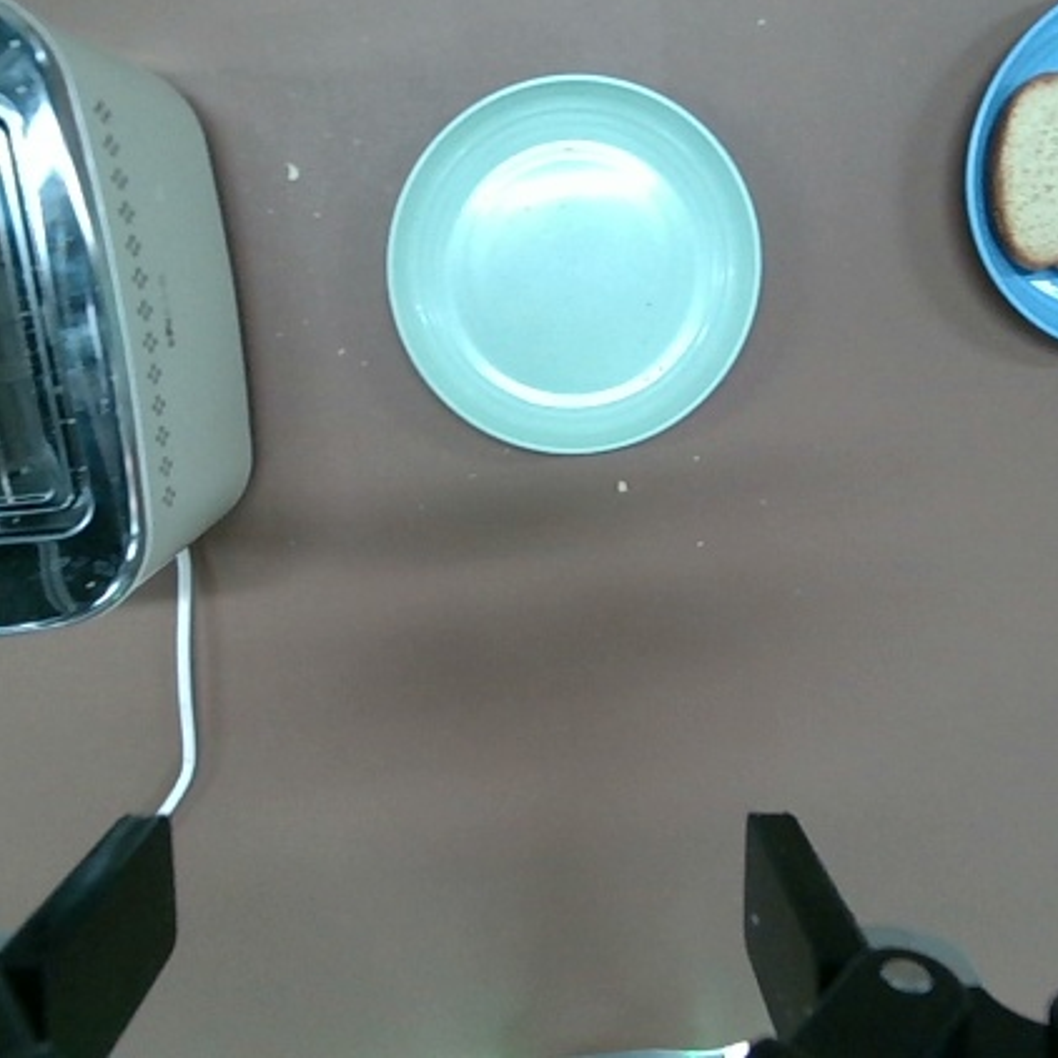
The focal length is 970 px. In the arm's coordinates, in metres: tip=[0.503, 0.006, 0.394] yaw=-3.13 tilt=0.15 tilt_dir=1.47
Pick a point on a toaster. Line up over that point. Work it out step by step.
Toaster: pixel (28, 169)
Where the gripper would land: (517, 417)
Offset right in the image ~ -0.174 m
Offset up in the image ~ 0.126 m
Image right, in the arm's axes = (cos(yaw), sin(yaw)) = (cos(-3.13), sin(-3.13)) = (-1.000, -0.012)
Image up, in the arm's axes = (-sin(yaw), cos(yaw)) = (0.012, -1.000)
Move = offset right * image right + offset up * image up = -0.174 * (-1.000, -0.012) + 0.126 * (0.012, -1.000) = (0.176, -0.124) m
Target = tip + move = (0.503, 0.006) + (0.176, -0.124) = (0.679, -0.118) m
Distance to move = sqrt(0.176**2 + (-0.124)**2) = 0.215 m
Lined up before the move (within 0.02 m)? 0.215 >= 0.02, so no
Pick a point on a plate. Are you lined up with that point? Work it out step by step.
Plate: pixel (575, 241)
Where the gripper would land: (517, 417)
Offset right in the image ~ 0.033 m
Offset up in the image ~ 0.095 m
Image right, in the arm's axes = (cos(yaw), sin(yaw)) = (cos(-3.13), sin(-3.13)) = (-1.000, -0.012)
Image up, in the arm's axes = (-sin(yaw), cos(yaw)) = (0.012, -1.000)
Move = offset right * image right + offset up * image up = 0.033 * (-1.000, -0.012) + 0.095 * (0.012, -1.000) = (-0.032, -0.095) m
Target = tip + move = (0.503, 0.006) + (-0.032, -0.095) = (0.471, -0.089) m
Distance to move = sqrt((-0.032)**2 + (-0.095)**2) = 0.100 m
Lined up (within 0.02 m)? 0.100 >= 0.02, so no
